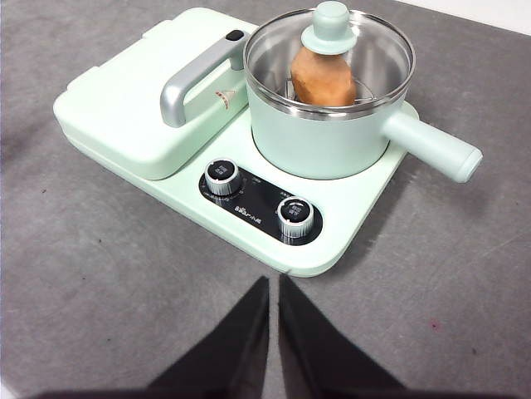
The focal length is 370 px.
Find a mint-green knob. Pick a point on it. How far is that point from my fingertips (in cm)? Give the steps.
Where the fingertips would meet: pixel (275, 288), depth ≈ 12.3 cm
Mint-green knob: pixel (328, 36), depth ≈ 31.3 cm
Forward = object depth - fingertip depth = 31.3 - 12.3 = 19.0 cm
Right of the fingertips ≈ 4.6 cm
Down from the fingertips ≈ -16.4 cm
Straight-line distance = sqrt(forward^2 + right^2 + down^2) = sqrt(19.0^2 + 4.6^2 + (-16.4)^2) = 25.5 cm
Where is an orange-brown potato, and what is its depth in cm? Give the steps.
Location: (323, 82)
Edge pixels: (291, 72), (354, 86)
Apparent size = sqrt((354 - 291)^2 + (86 - 72)^2) = 65 px
Actual size ≈ 6.1 cm
Distance = focal length * actual size / apparent size = 370 * 6.1 / 65 = 34.7 cm
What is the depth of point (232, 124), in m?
0.43
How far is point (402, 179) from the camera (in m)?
0.44
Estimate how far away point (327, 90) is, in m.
0.34
